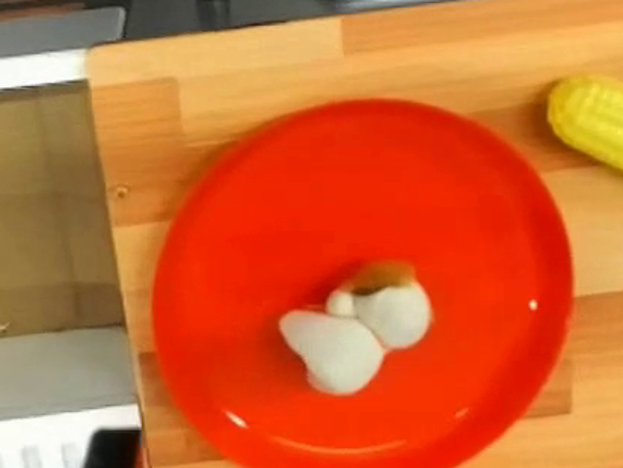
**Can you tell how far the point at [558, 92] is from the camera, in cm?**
Maybe 48.6 centimetres.

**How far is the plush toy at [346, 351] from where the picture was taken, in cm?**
It's about 49.1 centimetres away.

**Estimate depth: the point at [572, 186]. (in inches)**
20.1 inches, roughly.

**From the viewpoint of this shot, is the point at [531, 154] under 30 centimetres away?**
No

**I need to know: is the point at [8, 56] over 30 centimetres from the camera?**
Yes

